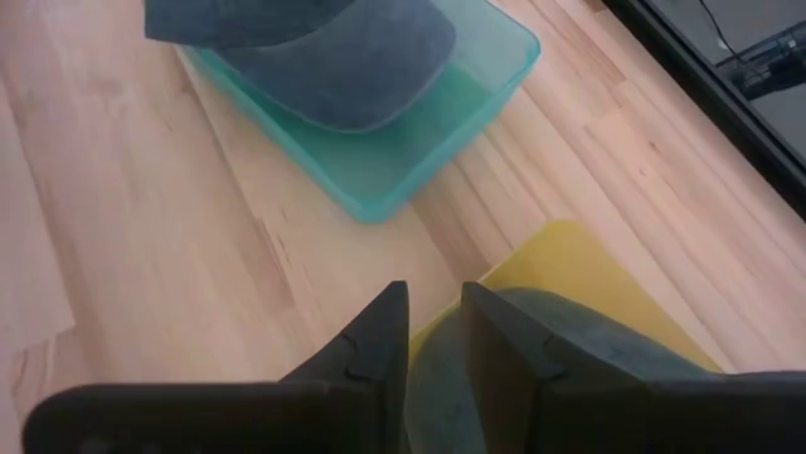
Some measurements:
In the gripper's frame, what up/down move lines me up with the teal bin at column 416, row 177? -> 21 mm down
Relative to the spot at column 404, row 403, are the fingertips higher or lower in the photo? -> Higher
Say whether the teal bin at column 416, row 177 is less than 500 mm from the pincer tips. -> Yes
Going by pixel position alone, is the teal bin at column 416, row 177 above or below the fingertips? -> Above
